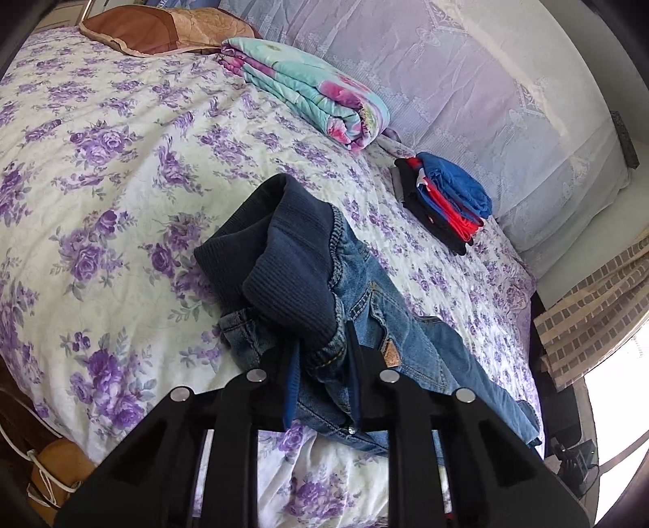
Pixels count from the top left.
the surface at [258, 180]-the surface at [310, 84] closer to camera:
the surface at [258, 180]
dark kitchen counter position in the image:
not in view
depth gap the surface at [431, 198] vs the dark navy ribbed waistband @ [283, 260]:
417 mm
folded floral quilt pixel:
[308, 85]
